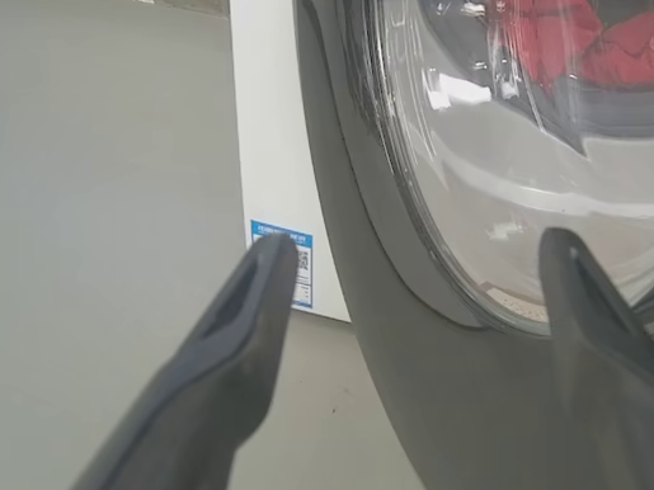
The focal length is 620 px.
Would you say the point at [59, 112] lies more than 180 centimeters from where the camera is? Nope.
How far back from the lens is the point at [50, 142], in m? ~1.010 meters.
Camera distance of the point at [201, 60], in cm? ~124.0 centimeters.
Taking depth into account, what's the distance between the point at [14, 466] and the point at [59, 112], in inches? ~25.6 inches.
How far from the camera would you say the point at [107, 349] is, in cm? ~70.9 centimeters.
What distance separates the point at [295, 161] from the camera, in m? ~0.586 meters.
